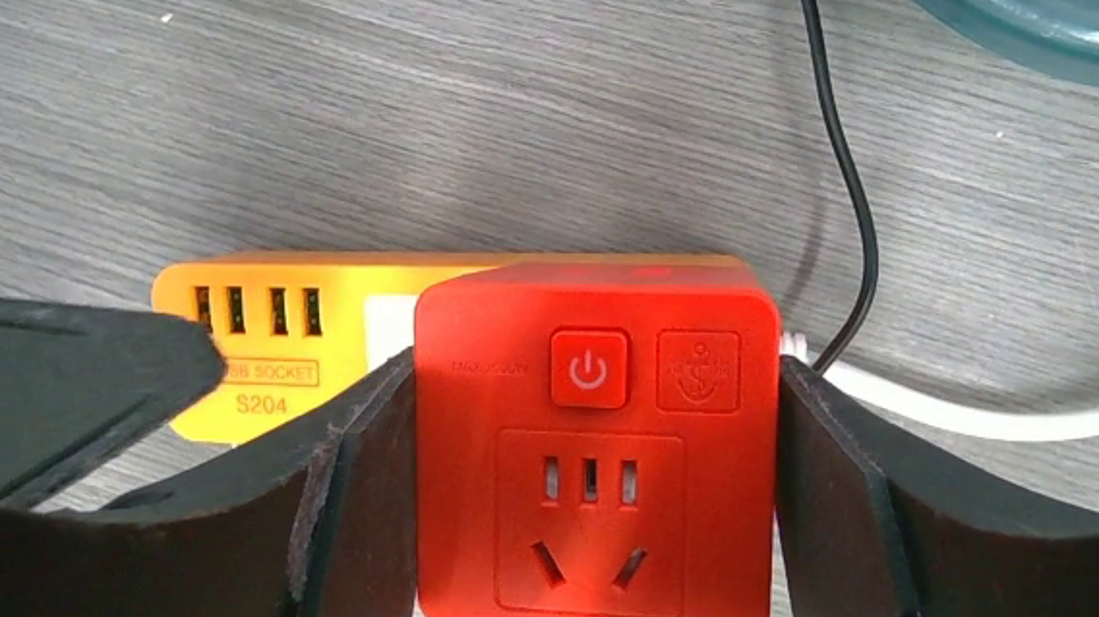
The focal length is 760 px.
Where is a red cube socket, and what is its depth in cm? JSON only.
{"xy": [598, 399], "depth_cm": 11.8}
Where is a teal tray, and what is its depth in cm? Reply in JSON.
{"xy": [1092, 2], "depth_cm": 11.7}
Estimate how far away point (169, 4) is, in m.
0.223
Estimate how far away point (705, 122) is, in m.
0.209
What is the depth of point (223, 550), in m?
0.066
